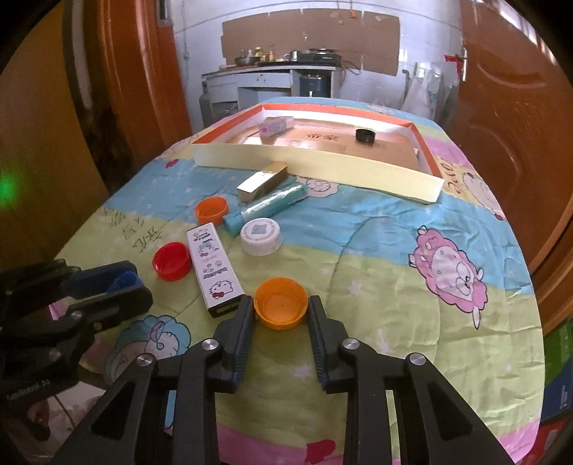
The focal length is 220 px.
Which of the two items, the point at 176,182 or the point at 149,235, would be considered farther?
the point at 176,182

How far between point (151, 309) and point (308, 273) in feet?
0.373

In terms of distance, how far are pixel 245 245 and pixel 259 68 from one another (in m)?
1.838

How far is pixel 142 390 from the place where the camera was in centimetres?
4.9

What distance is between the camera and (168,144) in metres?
0.331

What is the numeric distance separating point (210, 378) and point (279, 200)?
0.153 meters

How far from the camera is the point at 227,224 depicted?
17.5 cm

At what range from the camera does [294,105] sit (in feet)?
1.208

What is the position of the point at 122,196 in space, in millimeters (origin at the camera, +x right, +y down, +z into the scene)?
(-215, -65, 236)

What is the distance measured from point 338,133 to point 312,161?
0.145 meters

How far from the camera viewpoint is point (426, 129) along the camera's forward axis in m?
0.404

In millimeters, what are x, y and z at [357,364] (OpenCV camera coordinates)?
(27, 43, 67)

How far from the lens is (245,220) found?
0.174 m

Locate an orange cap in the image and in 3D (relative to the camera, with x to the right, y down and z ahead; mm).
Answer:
(281, 308), at (-1, 36, 123)

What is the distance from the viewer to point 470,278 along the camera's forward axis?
0.129m

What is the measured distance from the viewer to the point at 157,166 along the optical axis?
285 millimetres

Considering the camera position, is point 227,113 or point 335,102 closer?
point 335,102

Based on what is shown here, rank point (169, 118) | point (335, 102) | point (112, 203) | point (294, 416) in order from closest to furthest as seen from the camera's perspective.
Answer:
point (294, 416), point (112, 203), point (169, 118), point (335, 102)
